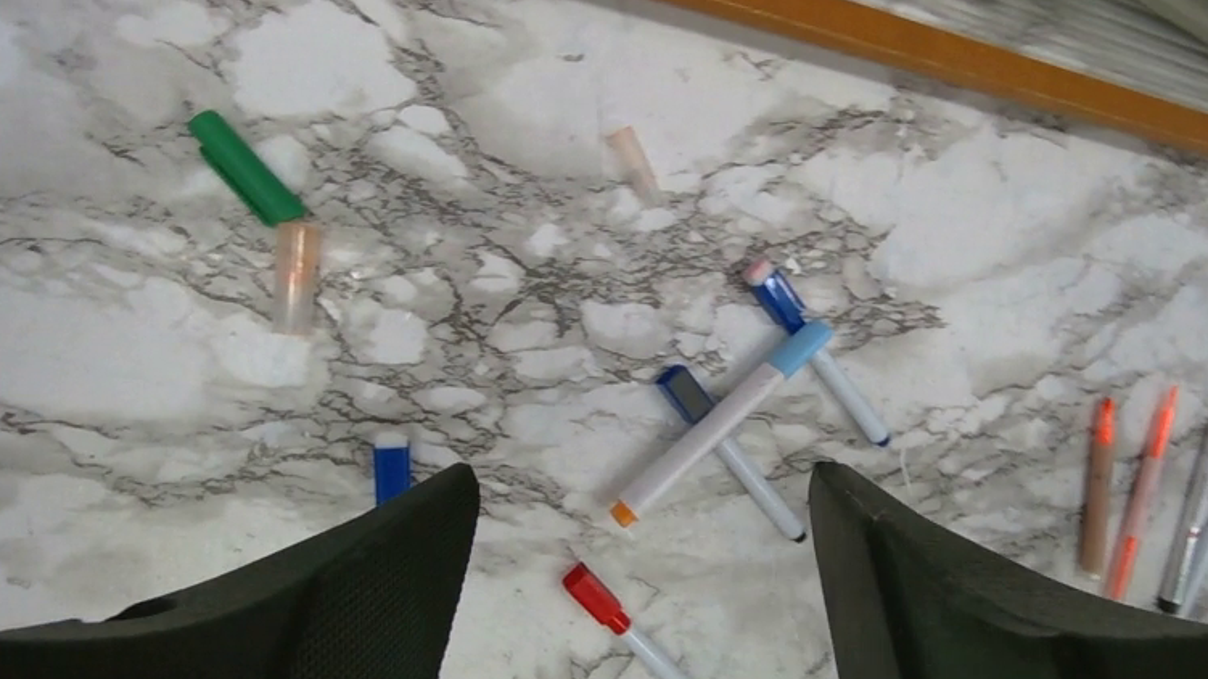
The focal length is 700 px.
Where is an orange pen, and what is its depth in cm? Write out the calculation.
Pixel: (1104, 438)
Opposite edges: (1090, 575), (1105, 400)
Apparent size = √((1105 − 1090)² + (575 − 400)²) = 176 px
Real size ≈ 10.1 cm
Distance = focal length × real size / apparent size = 700 × 10.1 / 176 = 40.2 cm
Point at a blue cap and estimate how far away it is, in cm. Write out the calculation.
Pixel: (792, 356)
Opposite edges: (778, 369), (823, 323)
Apparent size = √((823 − 778)² + (369 − 323)²) = 64 px
Real size ≈ 2.9 cm
Distance = focal length × real size / apparent size = 700 × 2.9 / 64 = 31.7 cm
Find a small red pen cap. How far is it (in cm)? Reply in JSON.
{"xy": [583, 583], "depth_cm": 28.5}
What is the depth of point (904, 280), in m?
0.339
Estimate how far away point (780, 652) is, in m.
0.338
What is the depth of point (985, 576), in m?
0.084
